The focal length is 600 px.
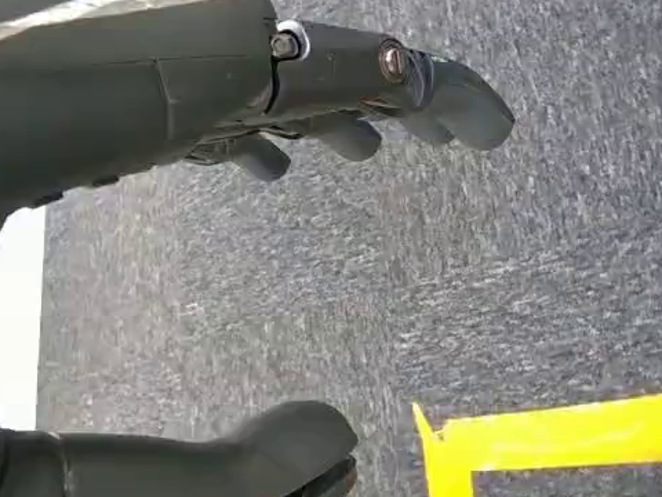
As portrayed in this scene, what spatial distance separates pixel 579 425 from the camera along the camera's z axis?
599 millimetres

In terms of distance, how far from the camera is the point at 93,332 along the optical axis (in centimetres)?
137.7

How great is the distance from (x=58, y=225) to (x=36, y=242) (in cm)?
16.4

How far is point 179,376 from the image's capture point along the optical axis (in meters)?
1.10

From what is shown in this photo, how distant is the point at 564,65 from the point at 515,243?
0.21m

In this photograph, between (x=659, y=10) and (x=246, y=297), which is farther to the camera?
(x=246, y=297)

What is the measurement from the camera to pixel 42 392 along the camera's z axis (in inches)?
59.44

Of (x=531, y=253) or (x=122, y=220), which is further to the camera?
(x=122, y=220)

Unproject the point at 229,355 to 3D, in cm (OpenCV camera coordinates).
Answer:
(-17.2, 18.2, 101.5)

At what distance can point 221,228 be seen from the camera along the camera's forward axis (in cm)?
110.8

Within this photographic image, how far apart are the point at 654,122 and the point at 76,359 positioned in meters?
1.29

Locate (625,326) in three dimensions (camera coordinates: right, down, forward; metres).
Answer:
(0.294, 0.078, 0.586)

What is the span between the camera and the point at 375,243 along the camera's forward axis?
84.2 centimetres

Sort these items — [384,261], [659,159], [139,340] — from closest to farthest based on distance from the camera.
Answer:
[659,159] → [384,261] → [139,340]

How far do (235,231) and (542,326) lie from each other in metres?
0.60

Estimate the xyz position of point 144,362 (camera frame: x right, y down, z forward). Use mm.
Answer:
(-373, 228, 1194)

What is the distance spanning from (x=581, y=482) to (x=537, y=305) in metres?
0.19

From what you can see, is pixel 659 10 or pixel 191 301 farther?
pixel 191 301

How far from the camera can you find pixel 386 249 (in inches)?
32.44

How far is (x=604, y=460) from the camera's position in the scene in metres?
0.58

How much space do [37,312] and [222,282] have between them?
90.4 centimetres

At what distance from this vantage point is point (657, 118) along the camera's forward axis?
602 mm

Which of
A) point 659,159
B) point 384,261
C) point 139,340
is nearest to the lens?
point 659,159
